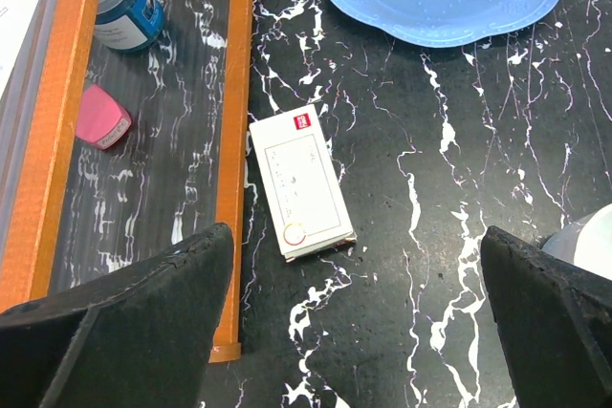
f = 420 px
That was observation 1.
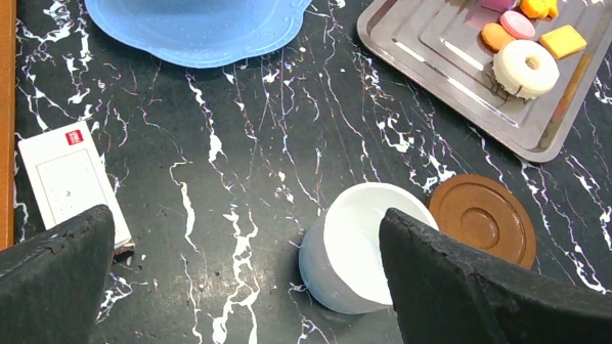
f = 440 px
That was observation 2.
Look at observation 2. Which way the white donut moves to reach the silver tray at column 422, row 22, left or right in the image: left.
